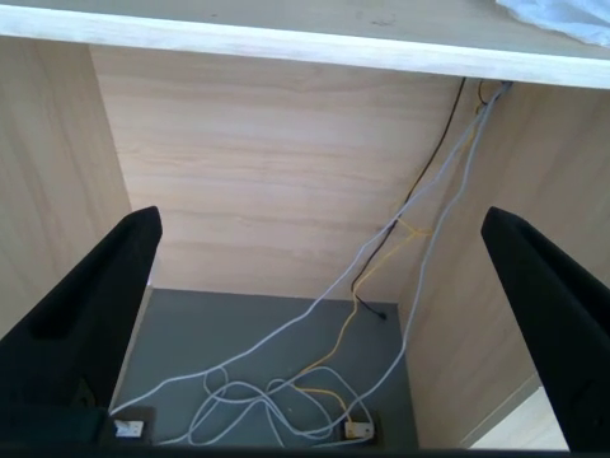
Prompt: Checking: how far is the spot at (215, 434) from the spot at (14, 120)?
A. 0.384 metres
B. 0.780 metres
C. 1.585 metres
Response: B

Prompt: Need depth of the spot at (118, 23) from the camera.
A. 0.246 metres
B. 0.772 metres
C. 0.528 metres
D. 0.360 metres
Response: A

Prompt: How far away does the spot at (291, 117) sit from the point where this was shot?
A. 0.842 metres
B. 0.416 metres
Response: A

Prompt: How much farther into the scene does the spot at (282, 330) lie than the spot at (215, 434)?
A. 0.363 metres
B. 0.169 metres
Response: B

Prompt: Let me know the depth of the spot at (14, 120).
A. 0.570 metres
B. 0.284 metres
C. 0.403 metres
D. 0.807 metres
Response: A

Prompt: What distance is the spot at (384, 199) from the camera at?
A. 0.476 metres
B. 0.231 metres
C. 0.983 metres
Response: C

